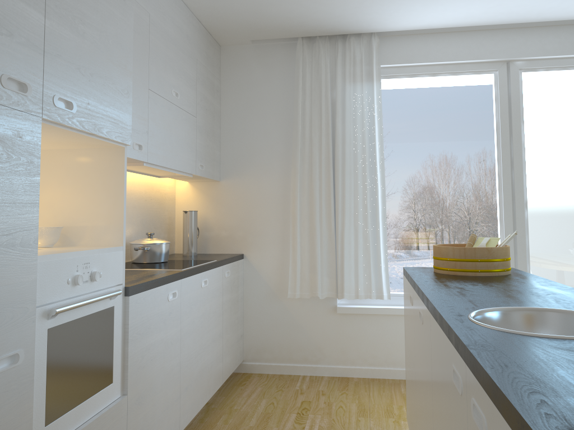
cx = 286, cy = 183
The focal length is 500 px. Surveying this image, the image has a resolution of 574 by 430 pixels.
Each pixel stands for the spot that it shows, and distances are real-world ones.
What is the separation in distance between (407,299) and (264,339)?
1.75 meters

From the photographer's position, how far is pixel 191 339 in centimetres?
282

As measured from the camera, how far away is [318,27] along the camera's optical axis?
12.5ft

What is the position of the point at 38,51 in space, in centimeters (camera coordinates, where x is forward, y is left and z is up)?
(153, 77, 41)

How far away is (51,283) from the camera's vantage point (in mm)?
1609

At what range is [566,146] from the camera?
3825mm

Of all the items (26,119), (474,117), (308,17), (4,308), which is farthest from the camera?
(474,117)

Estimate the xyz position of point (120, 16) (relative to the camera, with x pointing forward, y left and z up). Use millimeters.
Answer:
(2060, 690, 695)

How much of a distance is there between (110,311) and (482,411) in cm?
149

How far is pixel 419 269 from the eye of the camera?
274 centimetres

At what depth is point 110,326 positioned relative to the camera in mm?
1973

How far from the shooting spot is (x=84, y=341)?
1788mm

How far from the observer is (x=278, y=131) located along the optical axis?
4090mm

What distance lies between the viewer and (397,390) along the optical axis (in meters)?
3.55

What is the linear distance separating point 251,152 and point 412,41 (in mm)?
1574

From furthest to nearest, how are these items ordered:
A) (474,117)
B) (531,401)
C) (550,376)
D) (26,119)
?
(474,117) > (26,119) > (550,376) > (531,401)

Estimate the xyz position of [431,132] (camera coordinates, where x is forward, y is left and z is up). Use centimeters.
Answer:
(399, -117, 41)

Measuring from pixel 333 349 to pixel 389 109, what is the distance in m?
1.98

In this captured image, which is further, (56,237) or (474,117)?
(474,117)

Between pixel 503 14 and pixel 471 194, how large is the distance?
4.44 feet

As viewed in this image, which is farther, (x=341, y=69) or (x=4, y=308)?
(x=341, y=69)

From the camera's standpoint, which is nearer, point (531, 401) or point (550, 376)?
point (531, 401)

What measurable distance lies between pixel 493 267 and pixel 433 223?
1.55 meters
